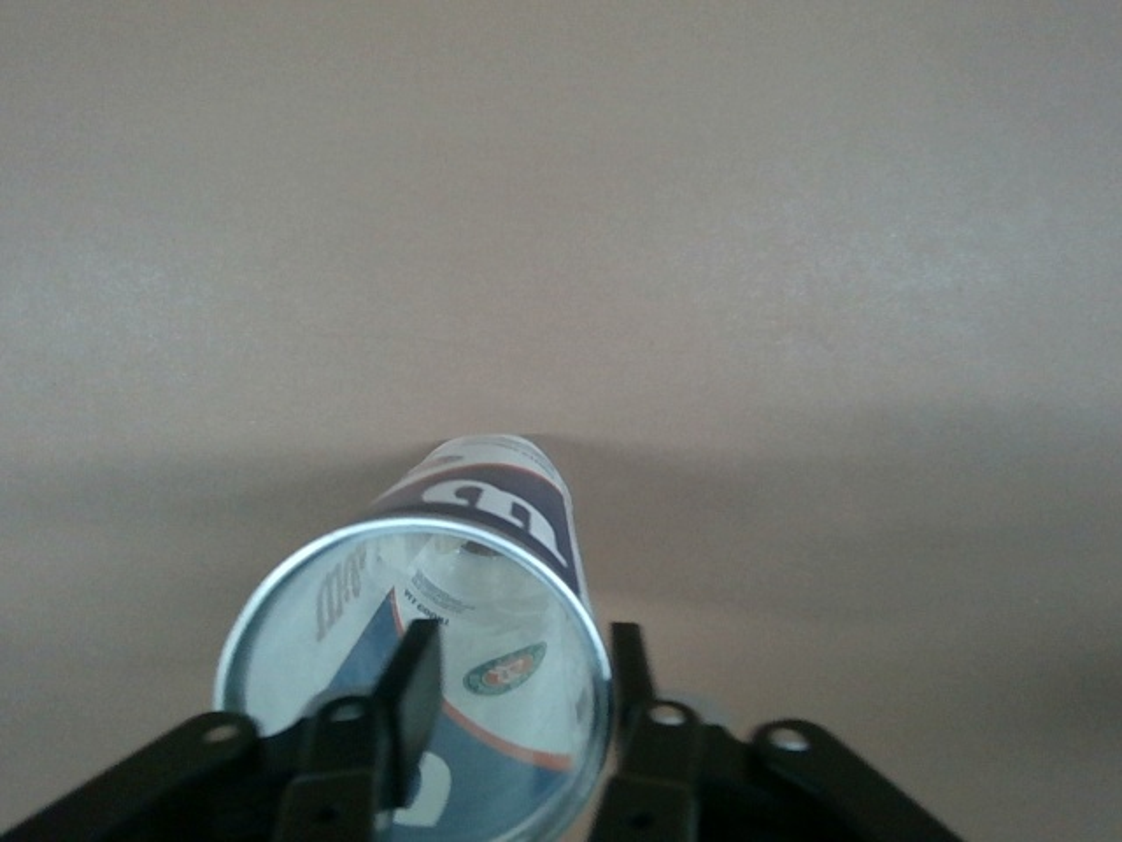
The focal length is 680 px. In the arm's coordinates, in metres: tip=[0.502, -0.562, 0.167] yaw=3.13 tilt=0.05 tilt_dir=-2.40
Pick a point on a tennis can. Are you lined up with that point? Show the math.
Tennis can: pixel (495, 502)
Going straight down, the gripper lands at: (532, 569)
Offset right in the image: about -0.007 m
Offset up in the image: about 0.040 m
Image right, in the arm's axes = (cos(yaw), sin(yaw)) = (cos(3.13), sin(3.13)) = (-1.000, 0.012)
Image up, in the arm's axes = (-sin(yaw), cos(yaw)) = (-0.012, -1.000)
Move = offset right * image right + offset up * image up = -0.007 * (-1.000, 0.012) + 0.040 * (-0.012, -1.000) = (0.007, -0.040) m
New position = tip + move = (0.502, -0.562) + (0.007, -0.040) = (0.509, -0.602) m
Length of the move = sqrt(0.007^2 + (-0.040)^2) = 0.041 m
Lined up (within 0.02 m)? 0.041 >= 0.02, so no
